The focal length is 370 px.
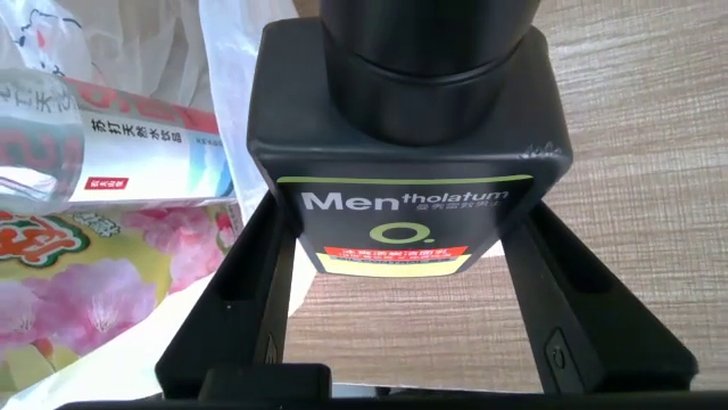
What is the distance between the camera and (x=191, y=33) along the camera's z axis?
289 mm

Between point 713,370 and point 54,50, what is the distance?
1.444ft

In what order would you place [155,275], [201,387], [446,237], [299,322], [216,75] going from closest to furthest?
1. [201,387]
2. [446,237]
3. [216,75]
4. [155,275]
5. [299,322]

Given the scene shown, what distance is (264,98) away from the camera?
0.249 feet

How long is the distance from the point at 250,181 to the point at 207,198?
0.051 meters

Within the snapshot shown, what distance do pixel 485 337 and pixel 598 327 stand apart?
0.564 feet

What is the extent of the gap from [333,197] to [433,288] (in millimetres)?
171

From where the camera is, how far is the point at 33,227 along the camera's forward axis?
0.595ft

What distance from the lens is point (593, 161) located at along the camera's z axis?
0.197 metres

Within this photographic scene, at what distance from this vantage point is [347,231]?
104 mm

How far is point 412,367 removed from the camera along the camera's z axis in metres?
0.247

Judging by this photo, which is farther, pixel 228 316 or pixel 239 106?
pixel 239 106

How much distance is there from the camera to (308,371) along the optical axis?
0.062m

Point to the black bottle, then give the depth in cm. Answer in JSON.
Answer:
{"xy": [405, 136], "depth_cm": 6.8}

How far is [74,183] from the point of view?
5.44 inches

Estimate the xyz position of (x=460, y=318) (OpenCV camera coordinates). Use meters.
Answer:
(0.063, 0.073, 0.234)

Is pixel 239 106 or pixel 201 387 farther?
pixel 239 106

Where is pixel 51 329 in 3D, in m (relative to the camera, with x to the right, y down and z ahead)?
(-0.135, 0.055, 0.160)
